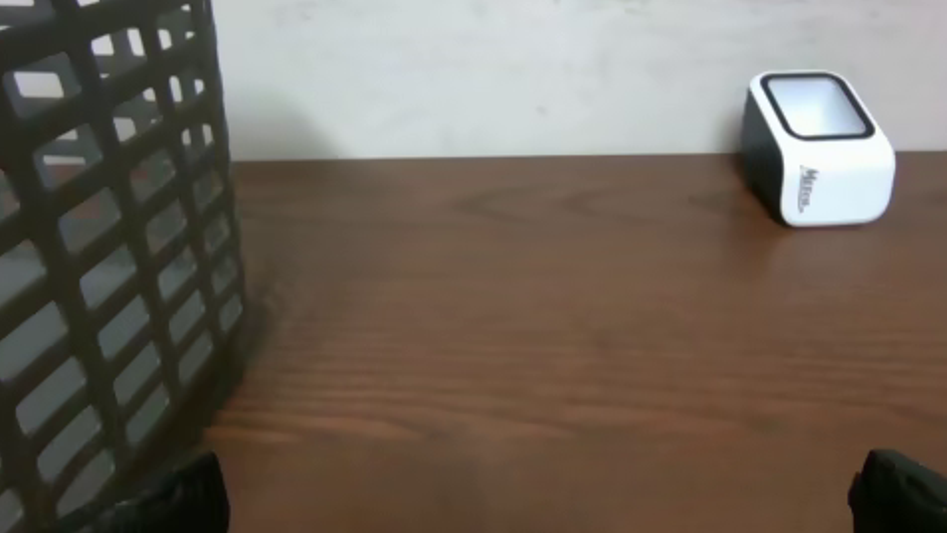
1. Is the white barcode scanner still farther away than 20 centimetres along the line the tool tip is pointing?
yes
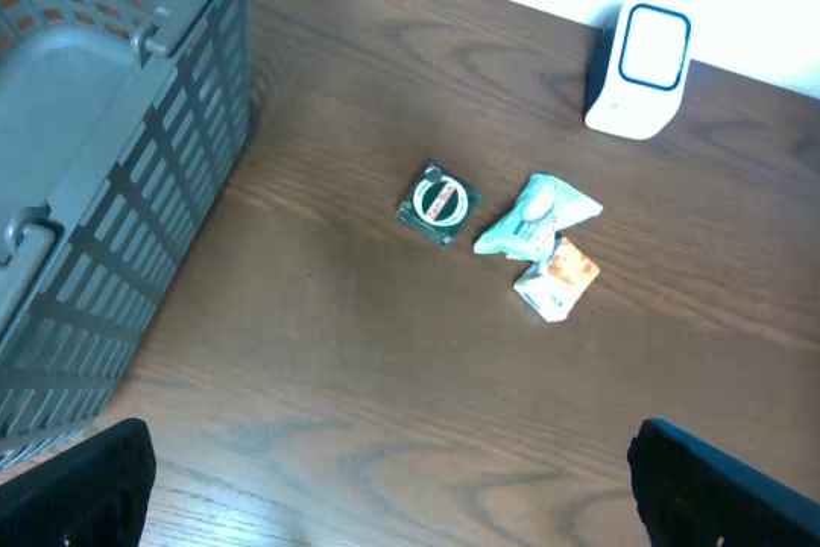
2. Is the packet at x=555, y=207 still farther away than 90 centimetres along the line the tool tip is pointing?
no
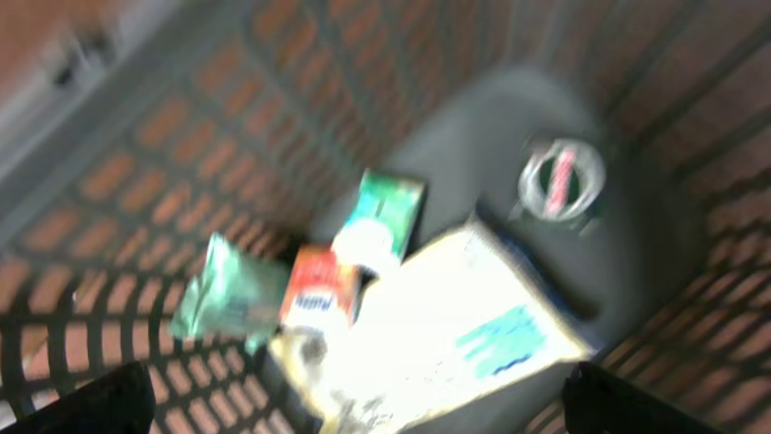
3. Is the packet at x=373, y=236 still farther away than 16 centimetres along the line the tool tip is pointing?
yes
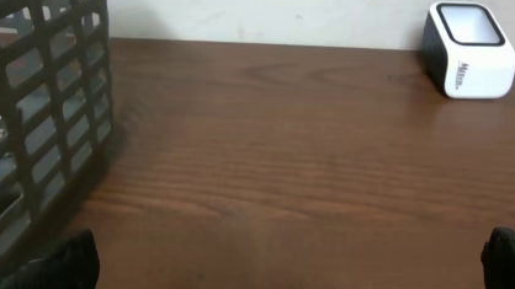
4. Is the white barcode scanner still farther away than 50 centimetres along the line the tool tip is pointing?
no
